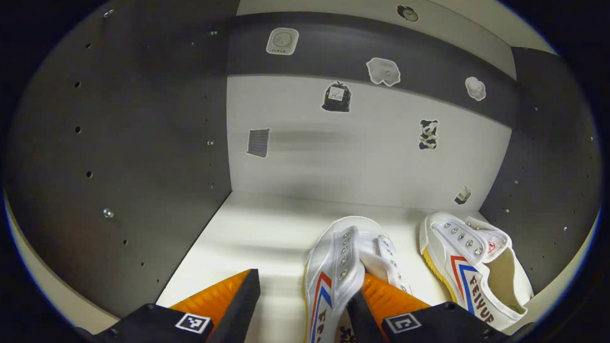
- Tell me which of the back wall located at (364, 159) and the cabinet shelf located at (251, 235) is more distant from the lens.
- the back wall
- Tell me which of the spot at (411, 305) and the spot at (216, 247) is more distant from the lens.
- the spot at (216, 247)
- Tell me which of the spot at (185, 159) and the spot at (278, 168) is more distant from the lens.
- the spot at (278, 168)
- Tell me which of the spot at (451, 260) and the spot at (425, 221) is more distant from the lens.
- the spot at (425, 221)
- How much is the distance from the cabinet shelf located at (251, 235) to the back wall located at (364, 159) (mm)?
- approx. 202 mm
